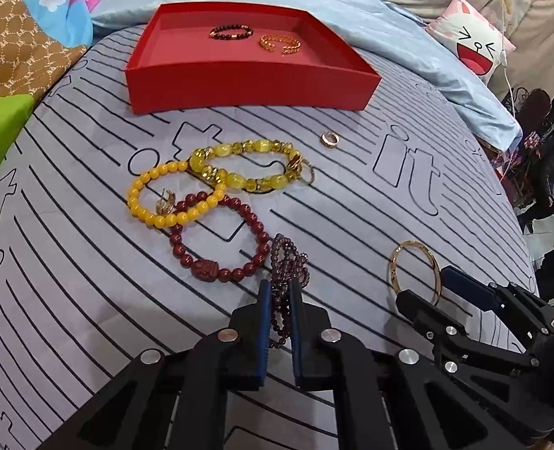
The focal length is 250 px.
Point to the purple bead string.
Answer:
(288, 266)

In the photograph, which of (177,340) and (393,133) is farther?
(393,133)

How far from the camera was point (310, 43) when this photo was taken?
315 millimetres

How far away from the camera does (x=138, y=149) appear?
0.169 m

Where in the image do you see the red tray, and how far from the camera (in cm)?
[246, 89], 19.6 cm

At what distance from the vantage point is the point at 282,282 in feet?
0.454

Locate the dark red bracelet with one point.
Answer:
(217, 242)

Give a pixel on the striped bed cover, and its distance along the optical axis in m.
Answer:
(73, 303), 0.111 m

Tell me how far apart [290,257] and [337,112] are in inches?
6.80

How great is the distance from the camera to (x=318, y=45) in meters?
0.299

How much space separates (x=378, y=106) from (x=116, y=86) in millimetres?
305

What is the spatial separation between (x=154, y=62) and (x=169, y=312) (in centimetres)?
27.2

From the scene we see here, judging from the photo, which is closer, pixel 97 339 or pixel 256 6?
pixel 97 339

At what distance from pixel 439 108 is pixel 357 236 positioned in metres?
0.342

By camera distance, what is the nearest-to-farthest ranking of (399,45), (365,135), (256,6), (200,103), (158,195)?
(158,195) < (200,103) < (365,135) < (256,6) < (399,45)

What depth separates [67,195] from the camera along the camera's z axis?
0.138 meters

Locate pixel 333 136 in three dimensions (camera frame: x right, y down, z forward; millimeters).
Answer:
(52, -81, 218)

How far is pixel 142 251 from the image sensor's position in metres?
0.138

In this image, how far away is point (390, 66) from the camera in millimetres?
369

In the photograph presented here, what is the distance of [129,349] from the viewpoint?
0.111 metres

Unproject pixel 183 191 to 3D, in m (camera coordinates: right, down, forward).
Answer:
(-0.064, -0.023, 0.163)
